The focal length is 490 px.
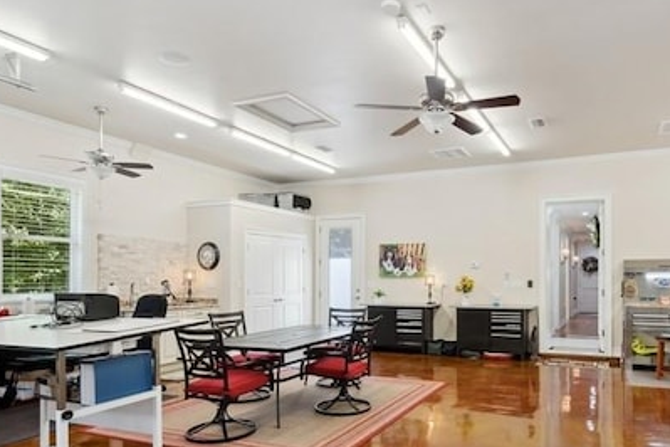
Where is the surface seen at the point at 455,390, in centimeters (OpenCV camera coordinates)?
(141, 194, 540)

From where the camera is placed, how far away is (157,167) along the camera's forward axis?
7.73 m

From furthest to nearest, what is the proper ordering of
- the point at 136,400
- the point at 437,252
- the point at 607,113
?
1. the point at 437,252
2. the point at 607,113
3. the point at 136,400

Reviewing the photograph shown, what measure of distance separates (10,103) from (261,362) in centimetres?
402

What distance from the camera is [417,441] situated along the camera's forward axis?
3775 mm

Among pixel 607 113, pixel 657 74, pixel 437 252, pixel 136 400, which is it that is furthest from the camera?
pixel 437 252

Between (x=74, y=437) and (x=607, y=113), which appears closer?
(x=74, y=437)

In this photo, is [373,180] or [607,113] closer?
[607,113]

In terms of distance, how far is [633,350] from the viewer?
6103 millimetres

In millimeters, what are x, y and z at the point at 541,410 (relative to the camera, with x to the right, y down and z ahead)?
(2032, 1840, 4448)

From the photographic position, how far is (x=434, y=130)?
423cm

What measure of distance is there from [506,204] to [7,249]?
6741mm

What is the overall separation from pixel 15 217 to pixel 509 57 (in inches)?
221

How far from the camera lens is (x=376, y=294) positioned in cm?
894

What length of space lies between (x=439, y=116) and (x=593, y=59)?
1508 millimetres

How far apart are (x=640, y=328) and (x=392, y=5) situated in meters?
5.33

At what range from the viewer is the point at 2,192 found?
19.9 ft

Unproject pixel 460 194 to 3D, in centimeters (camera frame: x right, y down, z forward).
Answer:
(221, -50, 837)

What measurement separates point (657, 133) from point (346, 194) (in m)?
5.30

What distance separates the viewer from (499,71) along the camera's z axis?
4499 mm

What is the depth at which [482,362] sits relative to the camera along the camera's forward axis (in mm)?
7145

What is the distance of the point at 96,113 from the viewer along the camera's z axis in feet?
20.3

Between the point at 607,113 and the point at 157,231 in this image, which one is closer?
the point at 607,113
